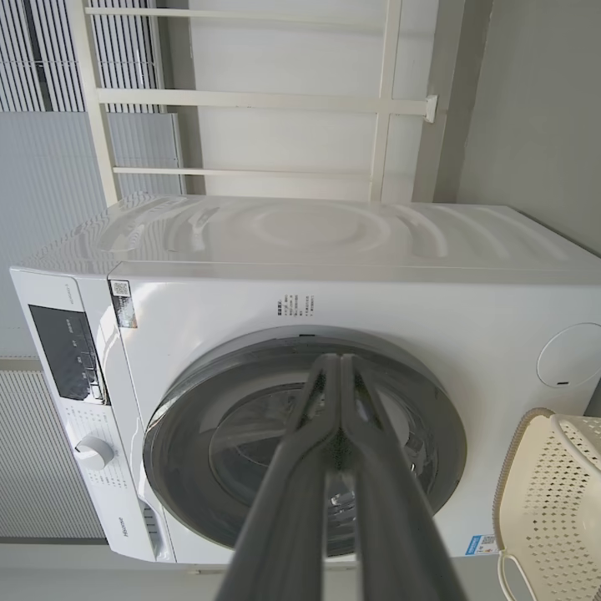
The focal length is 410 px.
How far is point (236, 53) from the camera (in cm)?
102.6
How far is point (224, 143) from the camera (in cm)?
109.5
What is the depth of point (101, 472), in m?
0.62
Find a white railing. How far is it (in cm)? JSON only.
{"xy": [381, 105], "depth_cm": 103.3}
